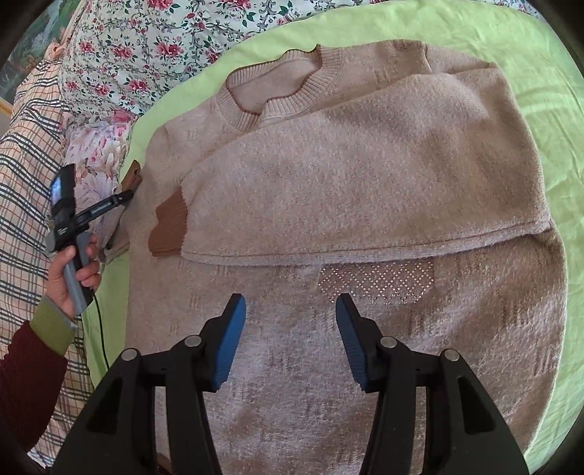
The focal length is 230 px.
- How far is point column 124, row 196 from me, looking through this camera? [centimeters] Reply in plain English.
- In this image, the depth of point column 124, row 196 is roughly 28.1 centimeters.
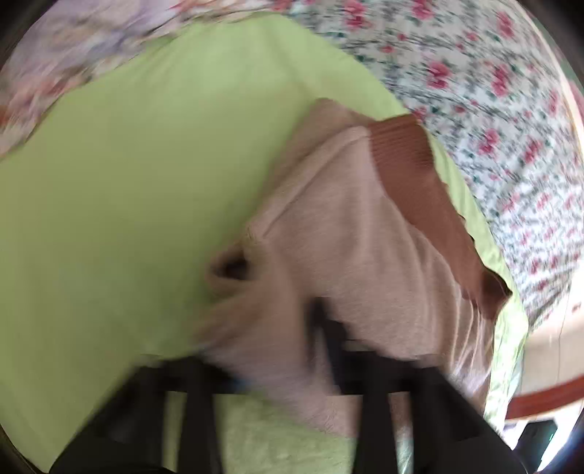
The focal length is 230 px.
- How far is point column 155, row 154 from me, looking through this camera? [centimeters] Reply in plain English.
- In this image, the depth of point column 155, row 154 is roughly 11.5 centimeters.
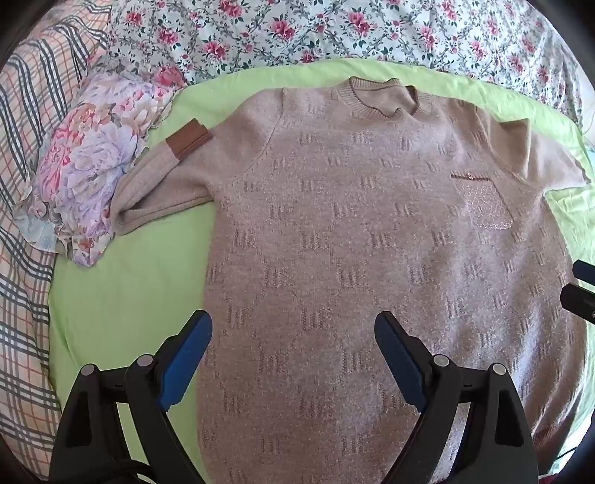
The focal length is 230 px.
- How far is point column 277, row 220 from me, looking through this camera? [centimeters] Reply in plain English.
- In this image, the depth of point column 277, row 220 is roughly 24.7 centimeters.
